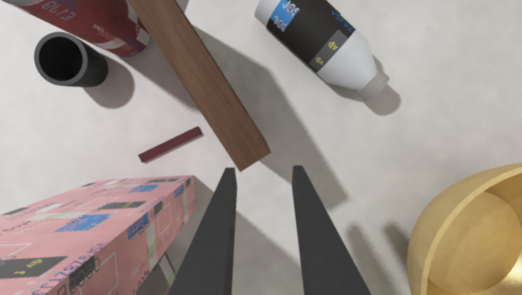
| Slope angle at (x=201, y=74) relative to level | 0° |
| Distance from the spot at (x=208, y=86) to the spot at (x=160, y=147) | 14.5 centimetres |
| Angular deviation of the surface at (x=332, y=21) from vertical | 73° |
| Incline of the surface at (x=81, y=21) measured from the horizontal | 90° |
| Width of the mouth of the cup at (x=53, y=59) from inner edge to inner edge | 3.9 centimetres |
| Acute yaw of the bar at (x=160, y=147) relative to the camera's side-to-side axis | 26° |
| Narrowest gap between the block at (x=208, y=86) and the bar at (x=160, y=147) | 2.9 centimetres |
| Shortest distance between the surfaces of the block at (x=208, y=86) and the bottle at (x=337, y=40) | 5.4 centimetres |
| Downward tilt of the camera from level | 85° |
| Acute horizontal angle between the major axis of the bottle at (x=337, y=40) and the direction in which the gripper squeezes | 43° |
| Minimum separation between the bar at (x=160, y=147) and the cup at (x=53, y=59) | 8.2 centimetres |
